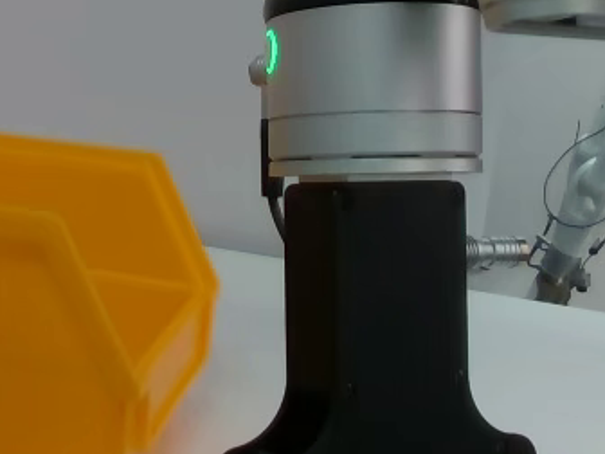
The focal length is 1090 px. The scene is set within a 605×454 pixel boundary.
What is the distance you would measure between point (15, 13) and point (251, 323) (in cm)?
34.0

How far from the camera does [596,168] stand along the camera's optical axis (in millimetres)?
1854

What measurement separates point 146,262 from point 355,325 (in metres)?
0.28

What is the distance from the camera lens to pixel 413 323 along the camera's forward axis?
0.25 meters

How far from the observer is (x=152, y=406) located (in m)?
0.42

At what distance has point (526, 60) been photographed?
2.29m

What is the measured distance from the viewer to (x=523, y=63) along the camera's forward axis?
7.526 feet

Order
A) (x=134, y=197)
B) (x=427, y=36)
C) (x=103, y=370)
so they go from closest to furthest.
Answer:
1. (x=427, y=36)
2. (x=103, y=370)
3. (x=134, y=197)

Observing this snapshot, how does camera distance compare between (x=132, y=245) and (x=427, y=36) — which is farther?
(x=132, y=245)

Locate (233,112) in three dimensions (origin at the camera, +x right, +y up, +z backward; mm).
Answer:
(-52, 86, -819)

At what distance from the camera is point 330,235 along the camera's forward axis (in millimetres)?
248

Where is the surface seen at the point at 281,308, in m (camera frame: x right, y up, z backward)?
(-0.013, -0.051, -0.692)

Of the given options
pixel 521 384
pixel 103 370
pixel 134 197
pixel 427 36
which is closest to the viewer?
pixel 427 36

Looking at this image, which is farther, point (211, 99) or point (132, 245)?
point (211, 99)

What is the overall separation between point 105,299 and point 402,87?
30.7cm

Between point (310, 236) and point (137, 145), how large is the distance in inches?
23.69

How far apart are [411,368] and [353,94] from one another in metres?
0.06

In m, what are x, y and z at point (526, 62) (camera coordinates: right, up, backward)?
(0.453, 0.337, -2.291)

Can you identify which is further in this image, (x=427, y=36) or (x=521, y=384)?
(x=521, y=384)

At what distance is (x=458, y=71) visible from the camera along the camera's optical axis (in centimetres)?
24.9

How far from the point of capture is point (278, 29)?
253mm

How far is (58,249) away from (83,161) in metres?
0.14

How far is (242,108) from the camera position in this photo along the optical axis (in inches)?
32.19
